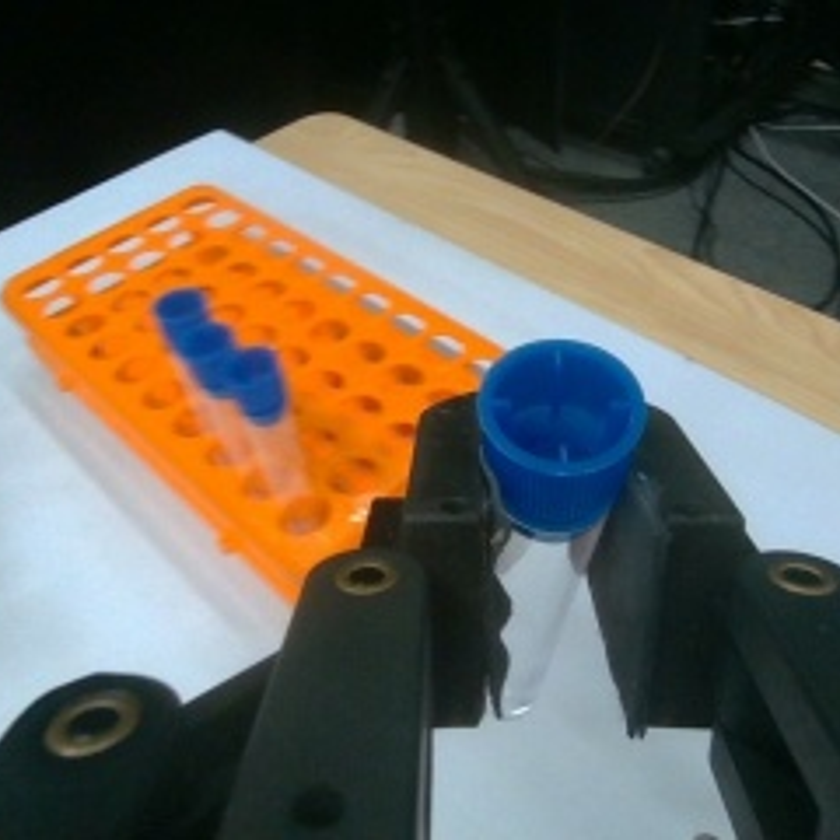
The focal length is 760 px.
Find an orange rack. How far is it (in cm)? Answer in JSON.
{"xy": [379, 355], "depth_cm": 31.8}
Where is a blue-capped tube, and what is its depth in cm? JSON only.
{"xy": [257, 376], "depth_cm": 21.4}
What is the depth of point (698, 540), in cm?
7.3
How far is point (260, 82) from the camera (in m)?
1.320
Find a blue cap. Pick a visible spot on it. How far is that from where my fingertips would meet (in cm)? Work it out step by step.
Where the fingertips would meet: pixel (524, 463), depth ≈ 11.2 cm
Blue cap: pixel (561, 404), depth ≈ 8.9 cm
Forward = object depth - fingertip depth = 8.9 - 11.2 = -2.3 cm
Right of the fingertips ≈ 0.3 cm
Down from the fingertips ≈ -0.8 cm
Total distance = √(forward² + right² + down²) = √((-2.3)² + 0.3² + (-0.8)²) = 2.5 cm
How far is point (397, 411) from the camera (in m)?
0.288
